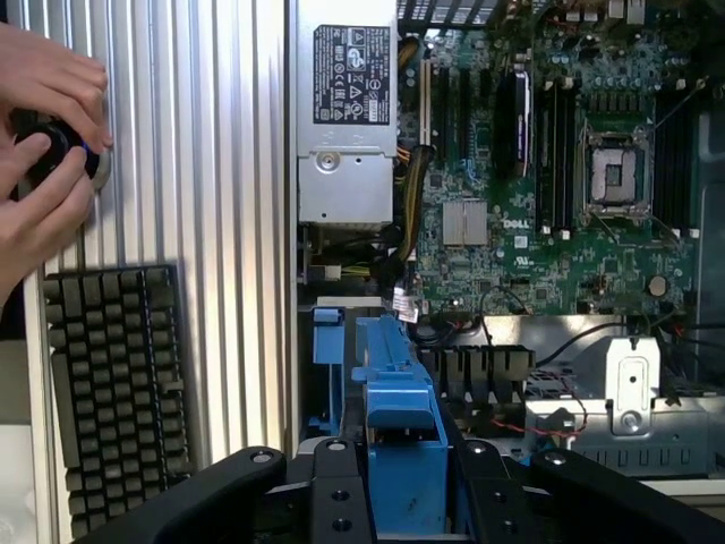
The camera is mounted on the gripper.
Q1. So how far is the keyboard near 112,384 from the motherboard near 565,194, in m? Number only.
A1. 0.486

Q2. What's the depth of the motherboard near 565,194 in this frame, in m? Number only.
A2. 0.441

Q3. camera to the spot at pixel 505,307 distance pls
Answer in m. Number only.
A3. 0.457

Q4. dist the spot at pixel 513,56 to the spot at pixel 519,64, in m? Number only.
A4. 0.015

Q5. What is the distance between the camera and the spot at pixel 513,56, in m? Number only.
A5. 0.396

